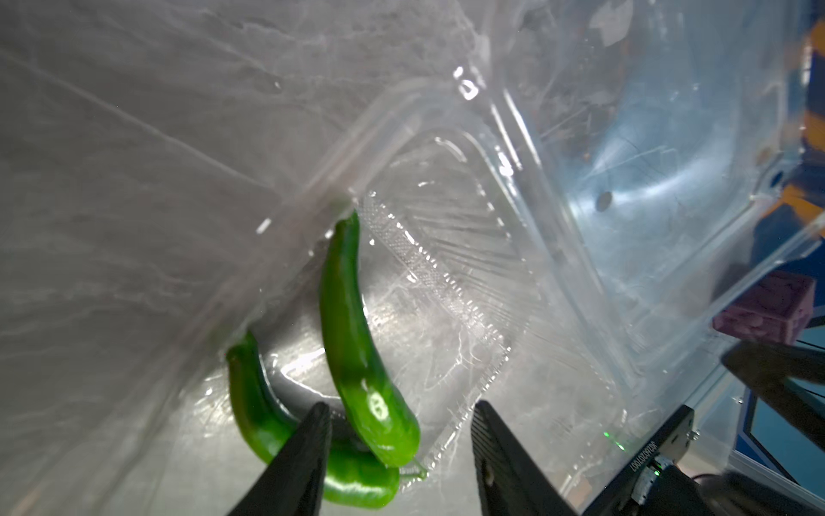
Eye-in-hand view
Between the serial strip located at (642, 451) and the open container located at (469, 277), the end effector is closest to the open container.
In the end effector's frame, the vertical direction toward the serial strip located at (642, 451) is down.
